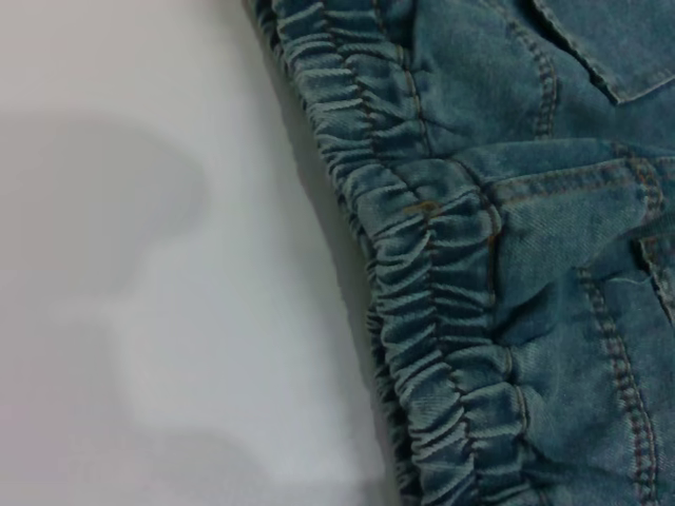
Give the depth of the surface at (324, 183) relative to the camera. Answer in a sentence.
I'd say 26.3 cm.
